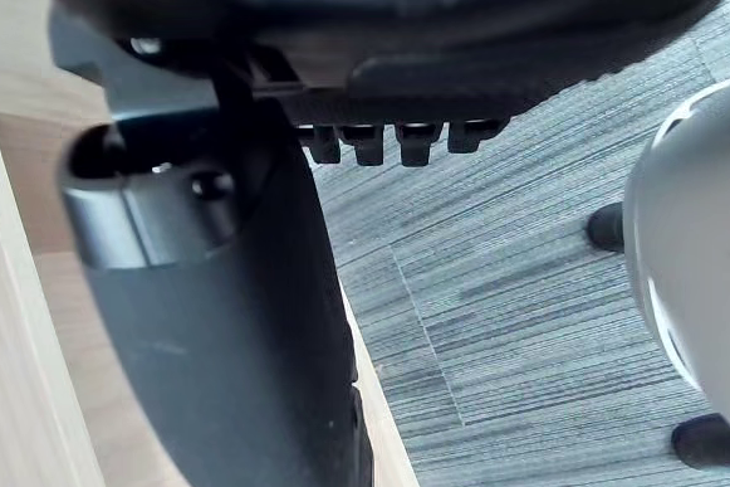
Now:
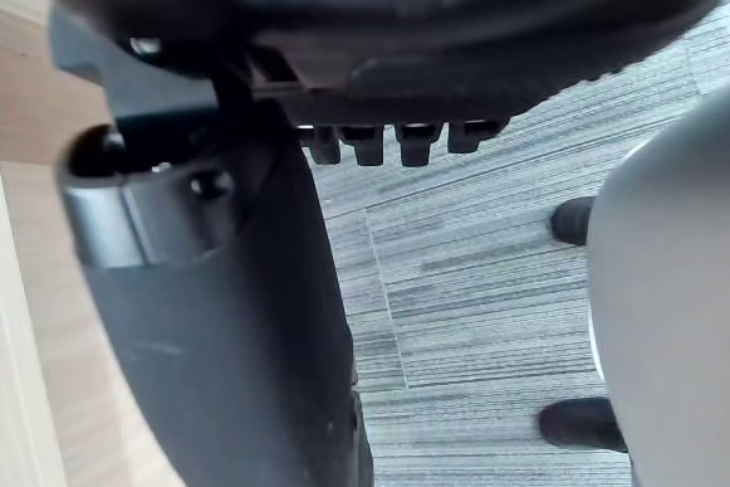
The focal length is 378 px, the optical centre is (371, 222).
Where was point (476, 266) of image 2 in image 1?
[516, 287]
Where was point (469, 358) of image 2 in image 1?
[524, 385]
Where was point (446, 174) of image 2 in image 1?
[468, 199]
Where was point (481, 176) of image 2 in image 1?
[505, 196]
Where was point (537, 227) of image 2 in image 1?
[573, 239]
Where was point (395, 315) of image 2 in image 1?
[438, 349]
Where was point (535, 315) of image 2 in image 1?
[588, 330]
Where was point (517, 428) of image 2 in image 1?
[589, 454]
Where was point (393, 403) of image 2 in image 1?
[451, 443]
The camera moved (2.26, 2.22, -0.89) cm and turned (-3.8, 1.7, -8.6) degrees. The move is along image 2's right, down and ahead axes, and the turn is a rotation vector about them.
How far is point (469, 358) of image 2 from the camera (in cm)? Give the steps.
In image 1: (524, 385)
Lens distortion: small
Without the rotation = (524, 385) rotated by (3.8, -1.7, 8.6) degrees = (484, 374)
Parallax in y = 374 − 358 = 16 px
Pixels from centre = 374 − 222 = 152 px
Depth = (focal length × move down − pixels from centre × move ahead) ÷ parallax = (378 × 2.22 − 152 × (-0.89)) ÷ 16 = (839.16 − (-135.28)) ÷ 16 = 974.44 ÷ 16 = 60.9 cm
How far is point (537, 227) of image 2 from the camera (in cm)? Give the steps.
In image 1: (573, 239)
Lens distortion: small
Without the rotation = (573, 239) rotated by (3.8, -1.7, 8.6) degrees = (555, 243)
Parallax in x = 555 − 537 = 18 px
Pixels from centre = 555 − 371 = 184 px
Depth = (focal length × move right − pixels from centre × move ahead) ÷ parallax = (378 × 2.26 − 184 × (-0.89)) ÷ 18 = (854.28 − (-163.76)) ÷ 18 = 1018.04 ÷ 18 = 56.6 cm
